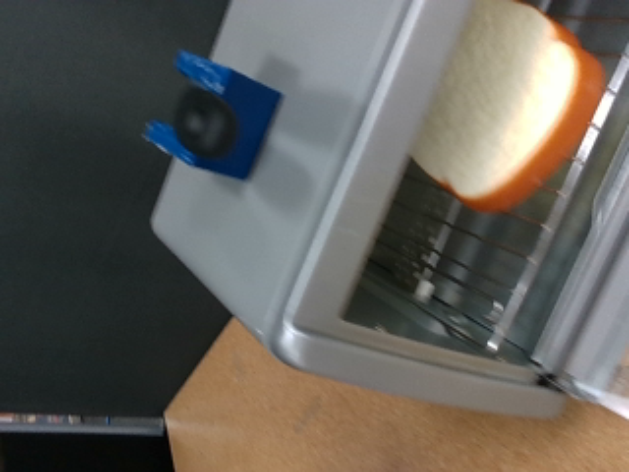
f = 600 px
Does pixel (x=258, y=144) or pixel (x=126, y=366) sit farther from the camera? pixel (x=126, y=366)
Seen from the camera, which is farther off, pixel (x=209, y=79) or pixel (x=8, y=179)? pixel (x=8, y=179)
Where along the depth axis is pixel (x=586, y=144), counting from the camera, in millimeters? 297 mm
